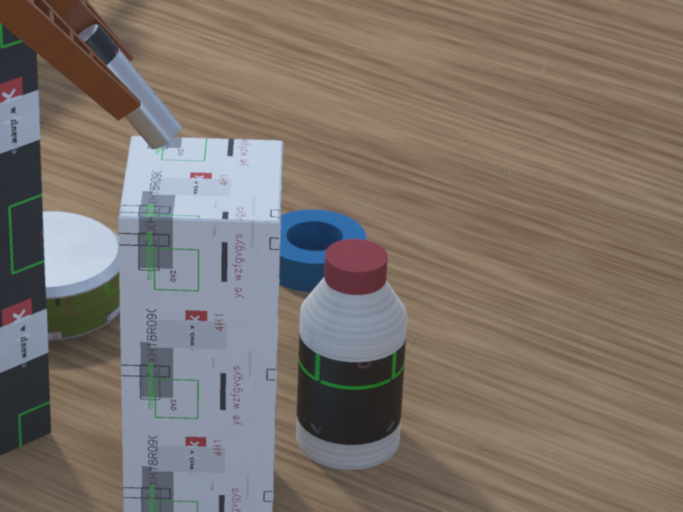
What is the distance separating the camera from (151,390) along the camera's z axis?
39.63 inches

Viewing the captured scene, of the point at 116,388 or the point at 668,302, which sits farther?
the point at 668,302

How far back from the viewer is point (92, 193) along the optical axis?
1.340m

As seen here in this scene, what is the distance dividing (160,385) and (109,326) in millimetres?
222

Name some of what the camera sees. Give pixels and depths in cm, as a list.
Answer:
- box [200,323]: 98.8 cm
- battery [151,107]: 83.7 cm

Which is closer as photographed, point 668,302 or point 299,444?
point 299,444

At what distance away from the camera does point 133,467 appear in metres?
1.029

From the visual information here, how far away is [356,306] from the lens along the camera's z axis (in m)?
1.082

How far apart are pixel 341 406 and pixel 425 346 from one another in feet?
0.409

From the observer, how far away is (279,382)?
118.3 cm

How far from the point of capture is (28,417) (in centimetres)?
112.2

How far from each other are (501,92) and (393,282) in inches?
9.55

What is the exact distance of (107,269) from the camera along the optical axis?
1206mm

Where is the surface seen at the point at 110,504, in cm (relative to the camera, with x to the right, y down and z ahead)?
(-11.1, 11.9, 109.2)

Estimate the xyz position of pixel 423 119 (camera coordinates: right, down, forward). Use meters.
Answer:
(0.052, -0.086, 1.431)

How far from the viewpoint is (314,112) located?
1.434 meters

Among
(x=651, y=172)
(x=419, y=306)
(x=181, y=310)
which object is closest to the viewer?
(x=181, y=310)

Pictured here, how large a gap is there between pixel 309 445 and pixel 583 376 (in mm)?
164
